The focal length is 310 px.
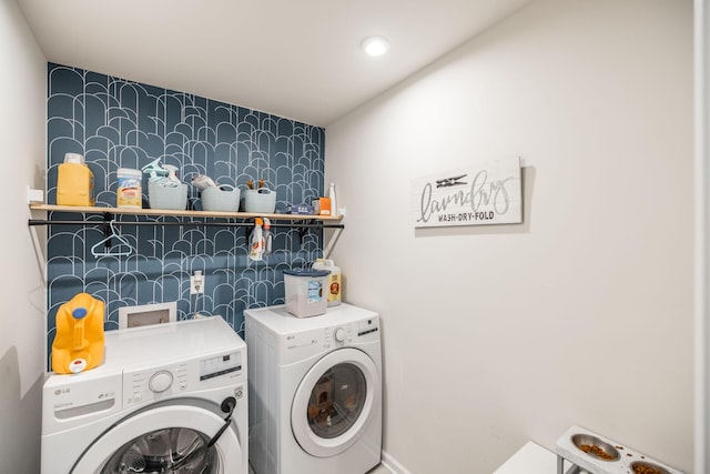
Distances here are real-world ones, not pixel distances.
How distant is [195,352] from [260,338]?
0.48 meters

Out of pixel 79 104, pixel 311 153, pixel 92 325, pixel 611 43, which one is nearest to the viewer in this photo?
pixel 611 43

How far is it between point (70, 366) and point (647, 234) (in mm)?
2103

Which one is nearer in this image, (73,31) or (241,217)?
(73,31)

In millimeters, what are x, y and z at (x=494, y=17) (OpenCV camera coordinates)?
(607, -958, 1355)

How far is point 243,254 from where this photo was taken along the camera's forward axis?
227cm

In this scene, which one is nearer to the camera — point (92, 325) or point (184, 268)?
point (92, 325)

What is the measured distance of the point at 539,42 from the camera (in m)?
1.25

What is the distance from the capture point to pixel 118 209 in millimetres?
1604

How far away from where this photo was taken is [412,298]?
5.93 feet

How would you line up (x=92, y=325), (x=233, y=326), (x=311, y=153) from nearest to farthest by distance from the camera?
(x=92, y=325) < (x=233, y=326) < (x=311, y=153)

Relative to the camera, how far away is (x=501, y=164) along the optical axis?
4.42 ft

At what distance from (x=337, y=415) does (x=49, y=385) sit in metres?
1.39

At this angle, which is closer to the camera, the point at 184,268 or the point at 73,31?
the point at 73,31

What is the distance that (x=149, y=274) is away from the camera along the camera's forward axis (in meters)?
1.93

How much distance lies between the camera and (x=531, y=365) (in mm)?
1272

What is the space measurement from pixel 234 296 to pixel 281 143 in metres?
1.22

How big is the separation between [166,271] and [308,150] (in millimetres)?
1400

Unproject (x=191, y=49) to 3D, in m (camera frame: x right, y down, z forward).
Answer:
(-0.83, -0.95, 1.57)

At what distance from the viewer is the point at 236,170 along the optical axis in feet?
7.42

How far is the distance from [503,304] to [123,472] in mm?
1783

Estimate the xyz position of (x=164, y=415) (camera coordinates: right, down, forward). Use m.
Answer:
(-0.77, 0.72, 1.26)

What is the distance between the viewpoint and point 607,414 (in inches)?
42.1
